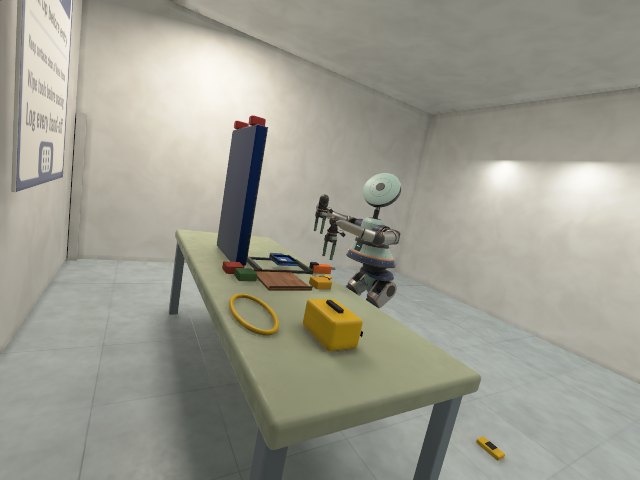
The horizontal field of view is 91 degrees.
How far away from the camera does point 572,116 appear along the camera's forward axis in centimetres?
383.6

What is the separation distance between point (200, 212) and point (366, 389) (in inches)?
145.59

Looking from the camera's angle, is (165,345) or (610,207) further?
(610,207)

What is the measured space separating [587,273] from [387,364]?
3.75 metres

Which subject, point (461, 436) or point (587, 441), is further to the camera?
point (587, 441)

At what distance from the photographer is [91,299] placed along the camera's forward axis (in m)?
2.71

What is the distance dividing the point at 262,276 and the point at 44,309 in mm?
1927

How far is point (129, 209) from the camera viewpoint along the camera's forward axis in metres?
3.72

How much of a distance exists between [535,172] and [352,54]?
2842 mm

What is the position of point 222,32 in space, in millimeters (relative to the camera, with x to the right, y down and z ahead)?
(-1174, -2498, 3761)

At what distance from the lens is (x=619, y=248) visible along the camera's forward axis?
132.67 inches

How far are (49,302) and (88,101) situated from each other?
2.14 metres

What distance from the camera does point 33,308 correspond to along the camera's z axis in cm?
239.3

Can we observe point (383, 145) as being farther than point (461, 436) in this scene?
Yes

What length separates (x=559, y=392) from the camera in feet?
8.79

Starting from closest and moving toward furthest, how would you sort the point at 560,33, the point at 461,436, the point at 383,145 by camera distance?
the point at 461,436 → the point at 560,33 → the point at 383,145

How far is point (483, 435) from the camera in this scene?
195.7 cm

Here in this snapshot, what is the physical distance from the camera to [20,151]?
1.15 m

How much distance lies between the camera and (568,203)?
3.80 metres

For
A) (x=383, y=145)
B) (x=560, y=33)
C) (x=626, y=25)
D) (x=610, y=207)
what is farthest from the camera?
(x=383, y=145)

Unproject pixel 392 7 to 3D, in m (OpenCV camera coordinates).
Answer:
(0.650, -2.083, 2.799)

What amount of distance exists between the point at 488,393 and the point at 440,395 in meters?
1.79

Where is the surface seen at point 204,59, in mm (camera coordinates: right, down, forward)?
(-1381, -2158, 3735)
